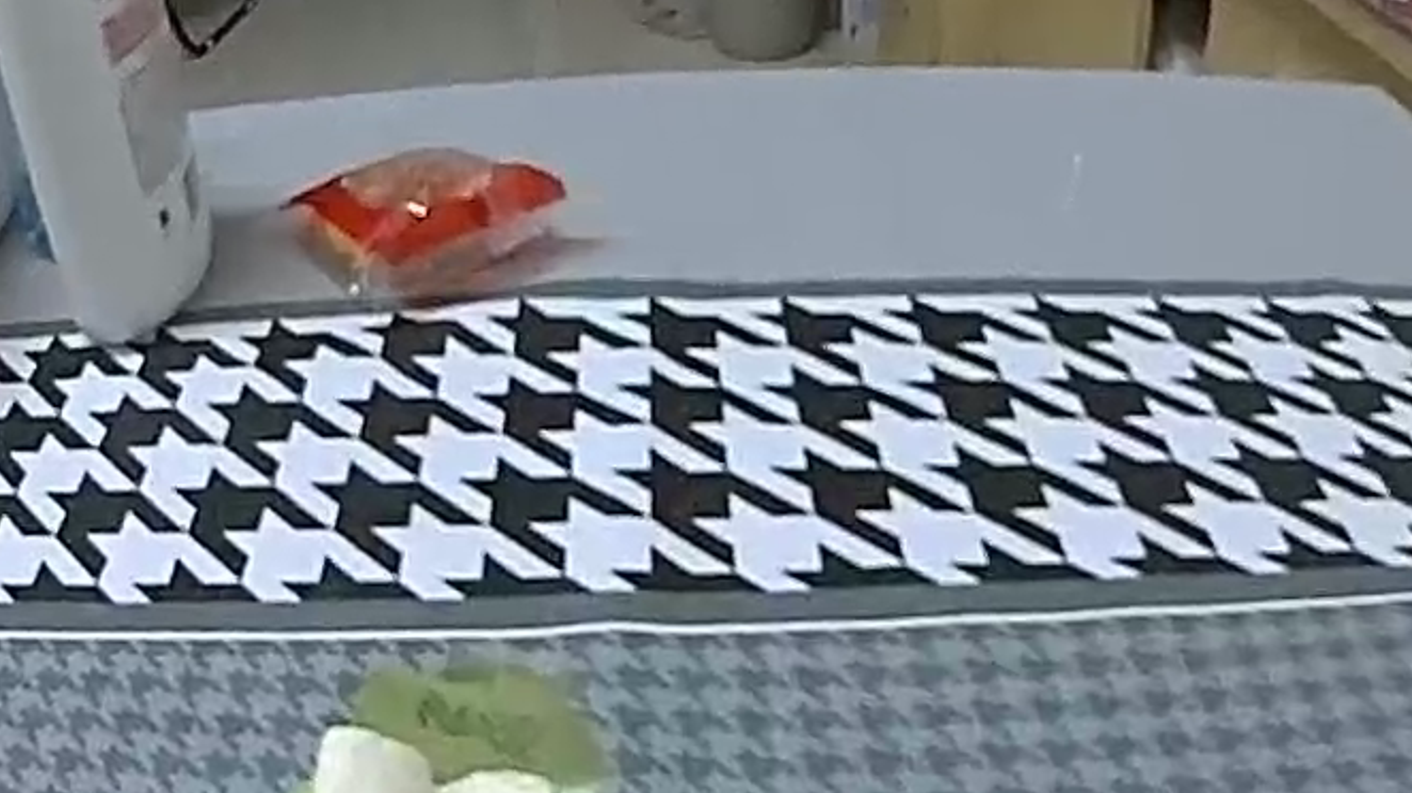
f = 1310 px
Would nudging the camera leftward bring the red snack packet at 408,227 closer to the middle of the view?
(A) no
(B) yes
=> B
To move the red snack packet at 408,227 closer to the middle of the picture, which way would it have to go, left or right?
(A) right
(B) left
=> A
